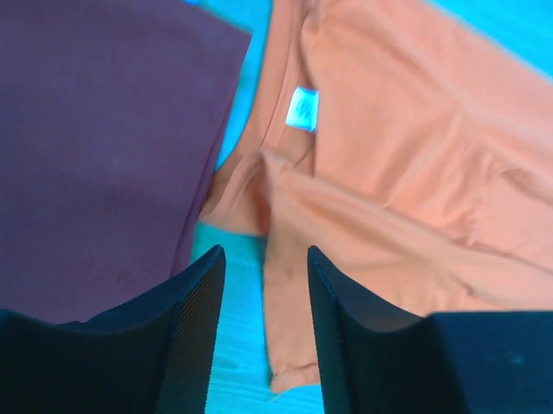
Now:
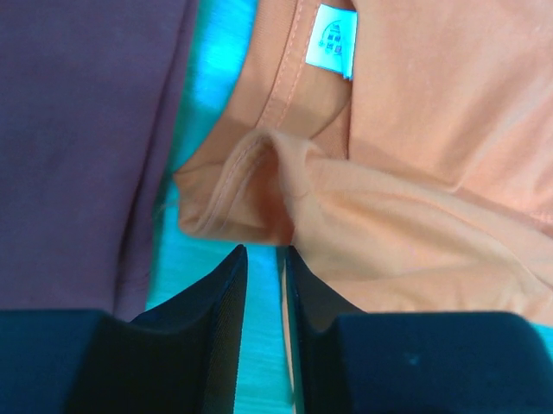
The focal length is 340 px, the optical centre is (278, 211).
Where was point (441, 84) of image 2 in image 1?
[375, 141]
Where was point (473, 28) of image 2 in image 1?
[391, 108]
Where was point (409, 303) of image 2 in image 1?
hidden
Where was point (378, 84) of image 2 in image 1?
[334, 141]
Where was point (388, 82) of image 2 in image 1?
[340, 139]
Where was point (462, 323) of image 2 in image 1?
on the gripper
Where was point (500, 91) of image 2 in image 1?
[414, 146]
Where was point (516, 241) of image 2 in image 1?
[441, 249]
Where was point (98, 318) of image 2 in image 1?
on the gripper
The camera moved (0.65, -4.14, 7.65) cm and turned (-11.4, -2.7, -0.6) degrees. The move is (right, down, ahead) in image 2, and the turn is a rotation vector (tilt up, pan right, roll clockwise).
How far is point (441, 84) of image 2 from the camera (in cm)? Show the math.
Match in image 1: (375, 141)
Lens distortion: small
Corrected for the turn = (375, 141) rotated by (11.4, 2.7, 0.6) degrees = (401, 66)
Shift in x = 401 - 441 = -40 px
Pixels from centre = 401 - 278 = 123 px
Depth = (focal length * move right - pixels from centre * move ahead) / shift = (340 * 0.65 - 123 * 7.65) / (-40) = (221 - 940.95) / (-40) = -719.95 / (-40) = 18.0 cm
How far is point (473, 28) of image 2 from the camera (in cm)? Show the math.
Match in image 1: (391, 108)
Lens distortion: small
Corrected for the turn = (391, 108) rotated by (11.4, 2.7, 0.6) degrees = (421, 27)
Shift in x = 421 - 473 = -52 px
Pixels from centre = 421 - 278 = 143 px
Depth = (focal length * move right - pixels from centre * move ahead) / shift = (340 * 0.65 - 143 * 7.65) / (-52) = (221 - 1093.95) / (-52) = -872.95 / (-52) = 16.8 cm
